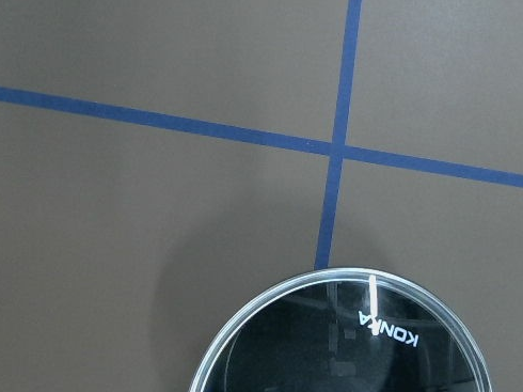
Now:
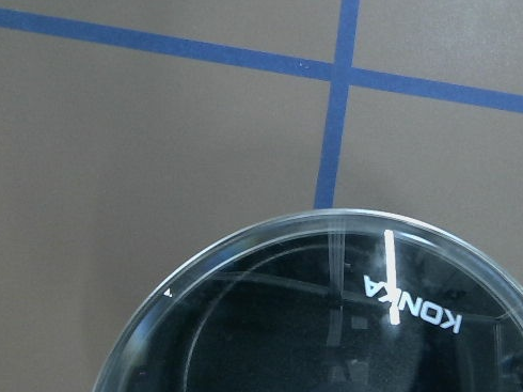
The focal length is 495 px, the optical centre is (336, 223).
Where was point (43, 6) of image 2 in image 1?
[116, 100]
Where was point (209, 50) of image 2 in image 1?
[240, 133]
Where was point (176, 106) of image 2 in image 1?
[216, 175]
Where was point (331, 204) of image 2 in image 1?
[329, 248]
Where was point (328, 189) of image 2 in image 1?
[327, 236]
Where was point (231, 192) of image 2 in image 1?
[257, 238]
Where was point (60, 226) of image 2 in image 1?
[132, 265]
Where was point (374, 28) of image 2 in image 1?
[361, 116]
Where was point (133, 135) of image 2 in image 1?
[185, 196]
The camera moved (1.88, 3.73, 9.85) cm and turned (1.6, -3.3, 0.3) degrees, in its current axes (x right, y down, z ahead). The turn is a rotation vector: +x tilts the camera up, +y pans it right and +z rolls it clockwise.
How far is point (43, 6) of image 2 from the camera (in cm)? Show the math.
Same point in image 1: (116, 100)
Lens distortion: small
Without the rotation = (116, 100) rotated by (-1.6, 3.3, -0.3) degrees = (150, 118)
Shift in y = 118 − 6 = 112 px
Pixels from centre = 118 − 223 = -105 px
Depth = (focal length × move down − pixels from centre × move ahead) ÷ shift = (495 × 3.73 − (-105) × 9.85) ÷ 112 = (1846.35 − (-1034.25)) ÷ 112 = 2880.6 ÷ 112 = 25.7 cm
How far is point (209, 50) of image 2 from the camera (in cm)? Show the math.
Same point in image 1: (240, 133)
Lens distortion: small
Without the rotation = (240, 133) rotated by (-1.6, 3.3, -0.3) degrees = (269, 148)
Shift in y = 148 − 50 = 98 px
Pixels from centre = 148 − 223 = -75 px
Depth = (focal length × move down − pixels from centre × move ahead) ÷ shift = (495 × 3.73 − (-75) × 9.85) ÷ 98 = (1846.35 − (-738.75)) ÷ 98 = 2585.1 ÷ 98 = 26.4 cm
